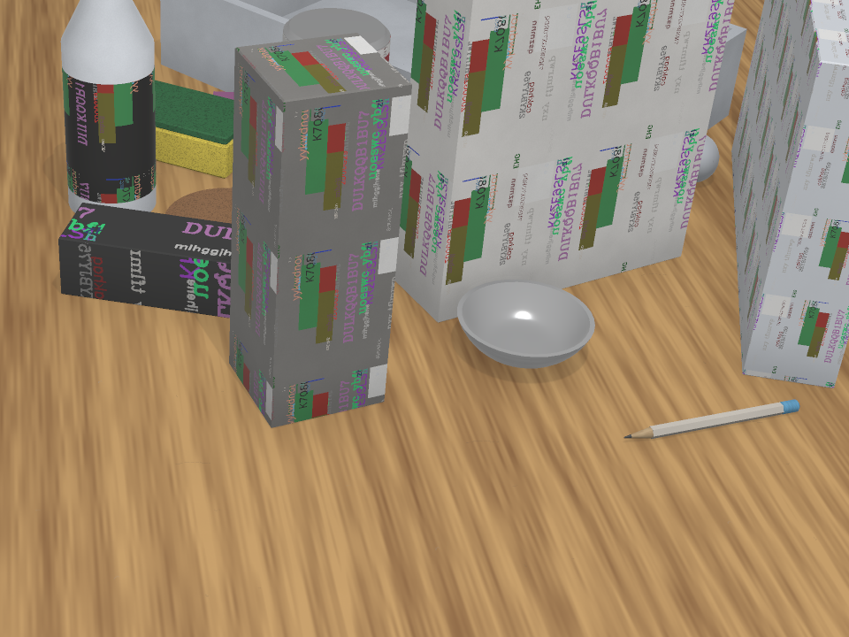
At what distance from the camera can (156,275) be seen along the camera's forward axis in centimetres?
93.2

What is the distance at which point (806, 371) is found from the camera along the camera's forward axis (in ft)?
3.056

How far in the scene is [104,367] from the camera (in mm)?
890

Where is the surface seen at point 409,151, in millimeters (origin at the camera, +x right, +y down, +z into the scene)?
(-9, -102, 939)

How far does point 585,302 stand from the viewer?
0.993 m

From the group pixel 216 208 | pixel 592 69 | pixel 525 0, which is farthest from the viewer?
pixel 216 208

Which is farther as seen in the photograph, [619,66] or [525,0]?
[619,66]

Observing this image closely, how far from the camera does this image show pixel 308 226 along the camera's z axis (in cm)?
79.2

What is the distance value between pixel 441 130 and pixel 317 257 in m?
0.139

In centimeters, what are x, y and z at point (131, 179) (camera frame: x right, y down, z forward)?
(-19.3, -9.2, 101.2)

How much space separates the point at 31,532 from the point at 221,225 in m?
0.258

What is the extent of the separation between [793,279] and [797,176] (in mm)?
67

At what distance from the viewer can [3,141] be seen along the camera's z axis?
110.5 centimetres

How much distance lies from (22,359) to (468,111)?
0.295 m

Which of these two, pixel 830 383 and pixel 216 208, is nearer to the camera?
pixel 830 383

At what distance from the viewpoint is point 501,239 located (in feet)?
3.114

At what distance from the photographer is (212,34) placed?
1185 millimetres
